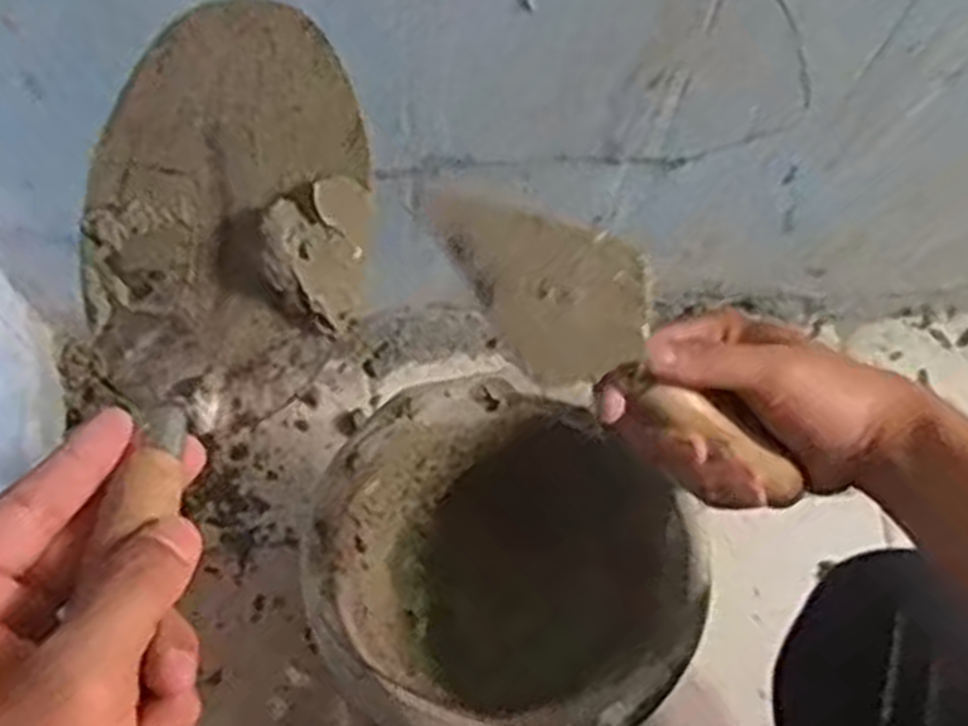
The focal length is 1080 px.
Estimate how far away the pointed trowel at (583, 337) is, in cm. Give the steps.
Endpoints: (426, 195), (801, 497)
Actual size ≈ 20.2 cm
Size in pixels = √((801 - 426)² + (497 - 195)²) = 481 px
Depth = focal length × actual size / size in pixels = 1080 × 20.2 / 481 = 45.4 cm
